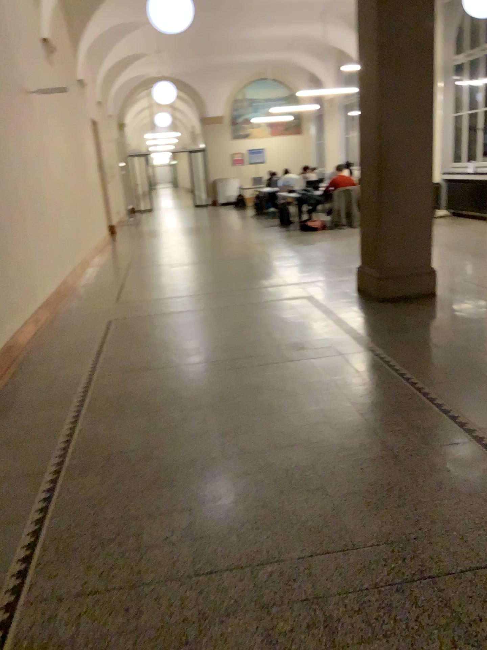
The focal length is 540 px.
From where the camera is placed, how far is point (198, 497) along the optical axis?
241cm

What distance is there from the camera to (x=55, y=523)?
231 cm

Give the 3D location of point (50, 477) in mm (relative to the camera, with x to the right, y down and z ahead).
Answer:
(-939, 781, 2664)

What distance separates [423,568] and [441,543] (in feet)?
0.51

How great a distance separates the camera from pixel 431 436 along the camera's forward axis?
2768mm

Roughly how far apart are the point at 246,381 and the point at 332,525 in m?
1.60

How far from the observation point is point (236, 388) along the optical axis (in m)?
3.56

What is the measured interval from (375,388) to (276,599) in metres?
1.82

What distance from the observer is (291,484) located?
8.03 ft

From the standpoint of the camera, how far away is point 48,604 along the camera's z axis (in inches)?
73.4

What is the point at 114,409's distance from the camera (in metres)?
3.38

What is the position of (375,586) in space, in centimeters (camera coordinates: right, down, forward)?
(45, 90, 183)

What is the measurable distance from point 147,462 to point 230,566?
35.2 inches

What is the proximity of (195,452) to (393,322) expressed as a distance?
2502 mm

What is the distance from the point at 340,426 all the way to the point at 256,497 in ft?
2.52

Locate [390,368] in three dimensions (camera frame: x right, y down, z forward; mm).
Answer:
(1006, 341, 3689)

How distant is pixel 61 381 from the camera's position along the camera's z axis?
12.9ft

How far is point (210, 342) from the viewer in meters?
4.49

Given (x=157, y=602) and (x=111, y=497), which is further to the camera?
(x=111, y=497)
